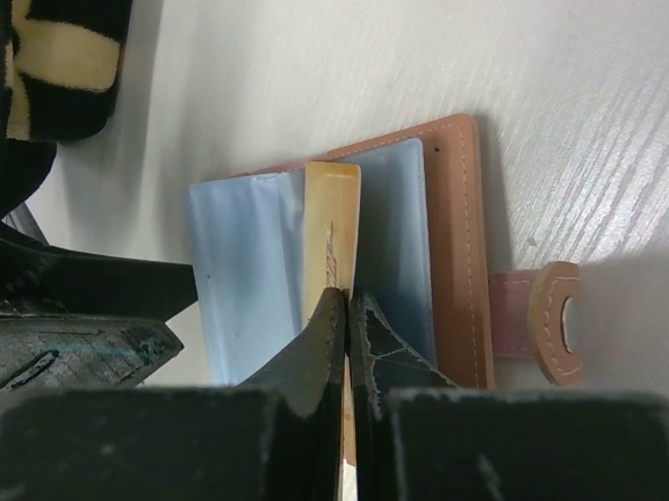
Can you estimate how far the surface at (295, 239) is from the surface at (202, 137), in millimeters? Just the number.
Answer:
94
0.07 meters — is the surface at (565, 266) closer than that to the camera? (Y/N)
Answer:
N.
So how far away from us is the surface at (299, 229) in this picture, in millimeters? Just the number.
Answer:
170
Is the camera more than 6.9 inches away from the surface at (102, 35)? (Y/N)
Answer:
Y.
